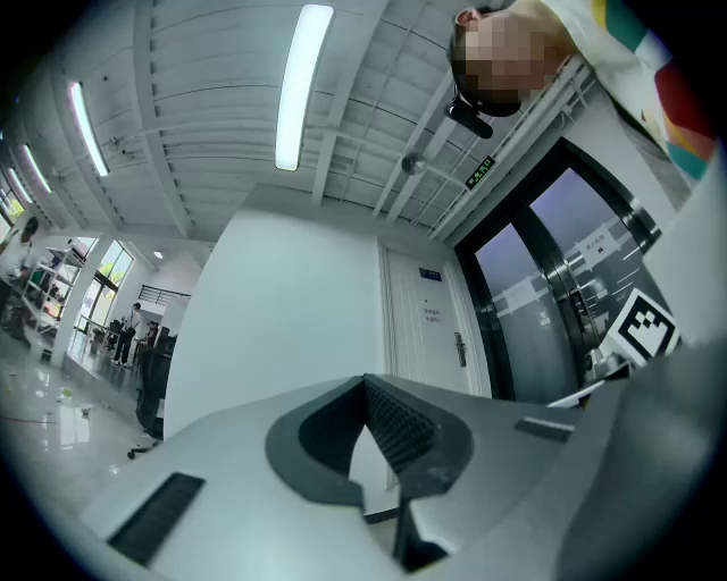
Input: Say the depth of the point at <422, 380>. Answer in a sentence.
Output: The point at <422, 380> sits 1305 mm from the camera.
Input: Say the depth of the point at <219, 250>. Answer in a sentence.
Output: The point at <219, 250> sits 1175 mm from the camera.
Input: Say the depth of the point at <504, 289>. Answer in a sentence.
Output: The point at <504, 289> sits 1681 mm from the camera.
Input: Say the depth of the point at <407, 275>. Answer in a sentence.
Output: The point at <407, 275> sits 1771 mm from the camera.
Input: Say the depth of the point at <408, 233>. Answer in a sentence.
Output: The point at <408, 233> sits 2117 mm from the camera.
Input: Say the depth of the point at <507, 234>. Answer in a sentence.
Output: The point at <507, 234> sits 1729 mm from the camera.
